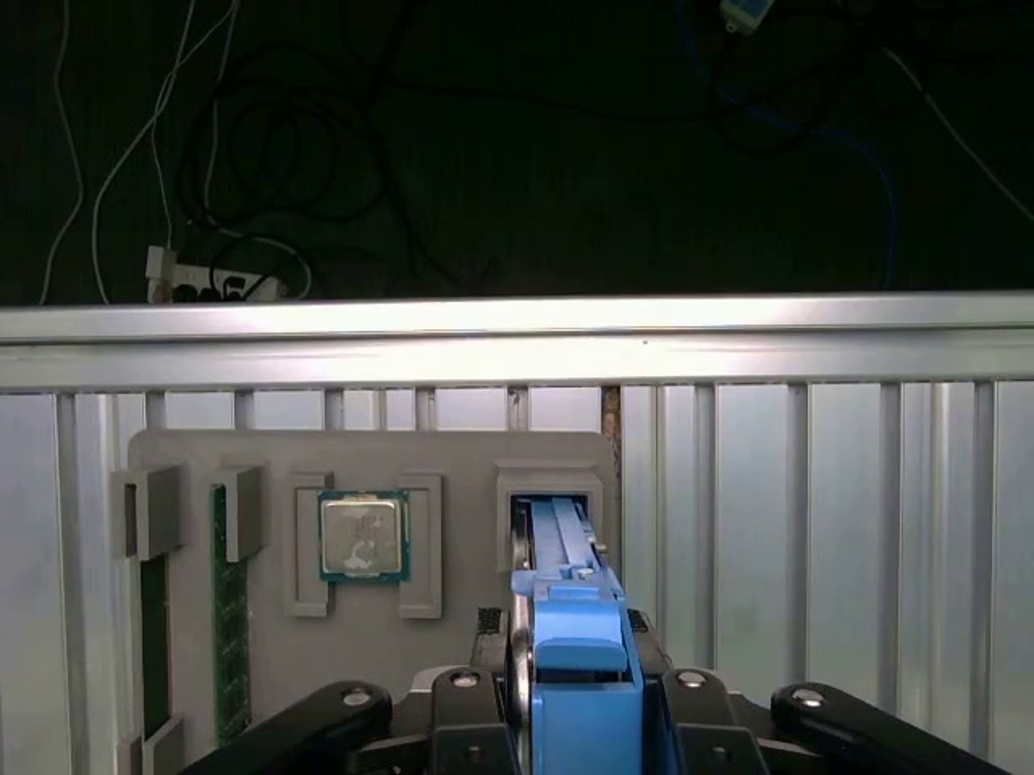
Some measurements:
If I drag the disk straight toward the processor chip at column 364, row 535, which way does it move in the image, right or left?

left

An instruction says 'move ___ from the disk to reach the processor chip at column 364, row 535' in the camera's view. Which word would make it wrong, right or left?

right

